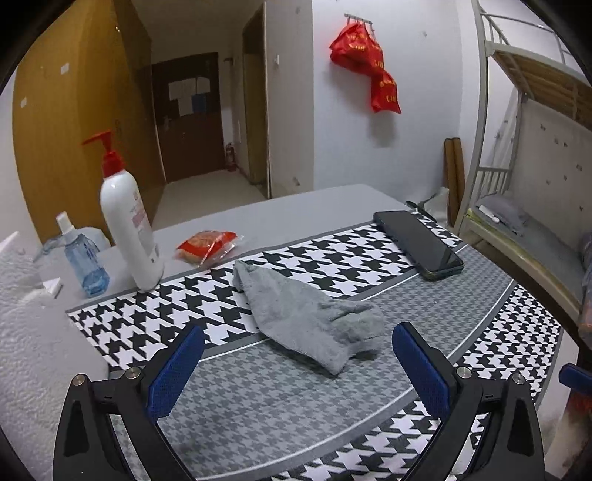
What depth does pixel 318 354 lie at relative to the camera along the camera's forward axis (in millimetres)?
166

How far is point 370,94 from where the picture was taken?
108.2cm

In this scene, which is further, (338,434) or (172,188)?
(172,188)

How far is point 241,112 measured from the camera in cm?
240.1

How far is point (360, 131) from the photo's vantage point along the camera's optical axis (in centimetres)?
121.8

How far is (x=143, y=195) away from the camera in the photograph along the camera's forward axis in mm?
1830

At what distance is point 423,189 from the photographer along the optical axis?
1.751 meters

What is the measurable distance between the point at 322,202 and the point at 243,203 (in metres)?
2.011

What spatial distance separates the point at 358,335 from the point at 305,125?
51.41 inches

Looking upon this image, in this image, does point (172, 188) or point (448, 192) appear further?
point (172, 188)

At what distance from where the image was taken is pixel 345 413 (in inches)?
5.53

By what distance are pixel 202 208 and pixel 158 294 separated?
2259 millimetres

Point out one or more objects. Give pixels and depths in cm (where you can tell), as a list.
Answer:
- black phone [418,244]: 29.3 cm
- red snack packet [207,246]: 27.8 cm
- crumpled grey sock [311,315]: 20.6 cm
- bunk bed [542,88]
- white pump bottle [128,222]: 19.4 cm
- small blue spray bottle [83,259]

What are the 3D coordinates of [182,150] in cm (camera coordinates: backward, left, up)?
(-297.6, 180.4, 167.8)

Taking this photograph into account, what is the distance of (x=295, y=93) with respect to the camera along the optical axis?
114.6cm

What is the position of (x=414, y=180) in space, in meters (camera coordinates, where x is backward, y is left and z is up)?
(-1.642, -0.975, 0.644)

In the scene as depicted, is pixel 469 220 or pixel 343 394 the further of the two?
pixel 469 220

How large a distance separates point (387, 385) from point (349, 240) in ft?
0.695
